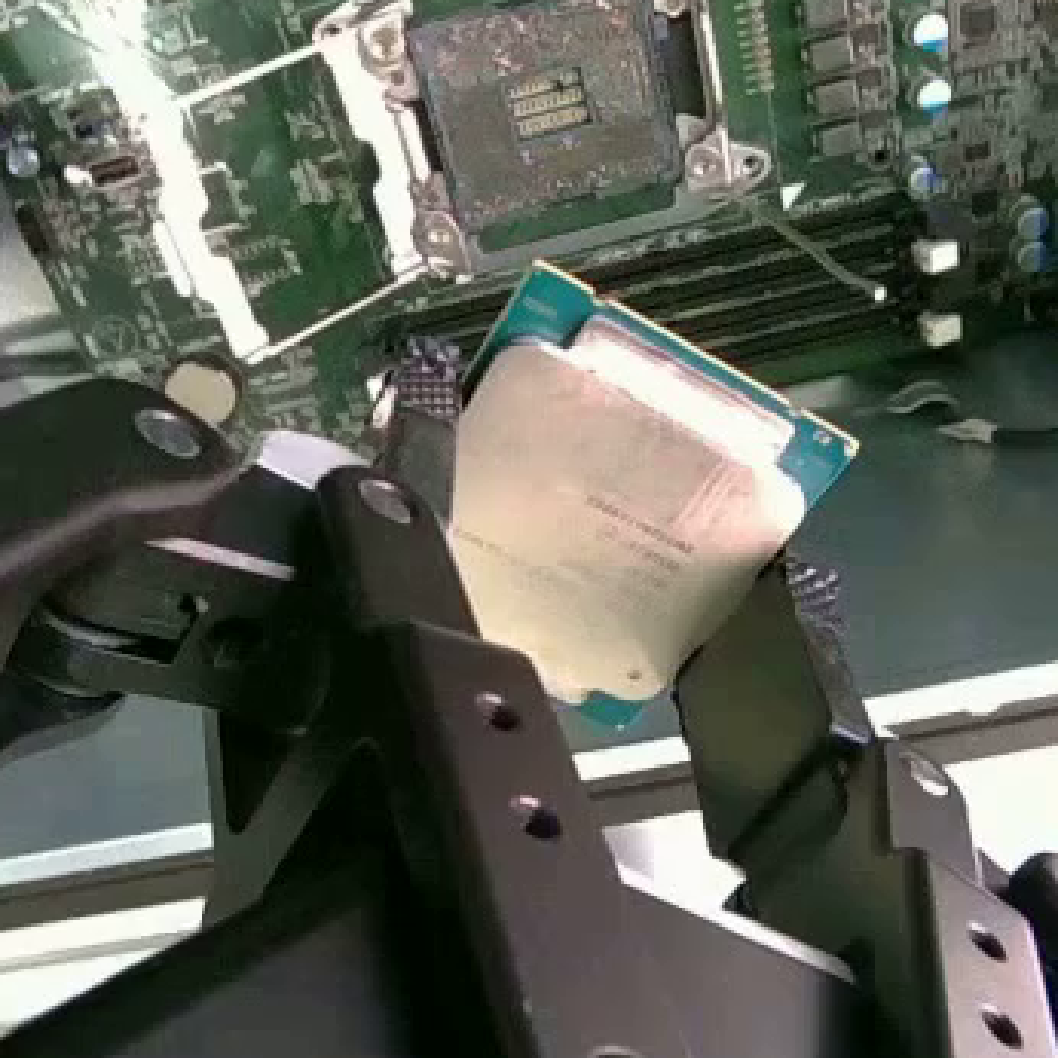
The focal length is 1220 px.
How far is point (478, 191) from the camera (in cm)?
31.2
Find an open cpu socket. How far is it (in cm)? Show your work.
Pixel: (539, 105)
Endpoints: (359, 136), (712, 51)
Size in the image = sqrt((712 - 359)^2 + (136 - 51)^2) = 363 px
Real size: about 8.9 cm
Depth = focal length * real size / size in the image = 1220 * 8.9 / 363 = 29.9 cm
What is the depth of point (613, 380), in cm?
13.8
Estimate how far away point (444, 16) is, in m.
0.289
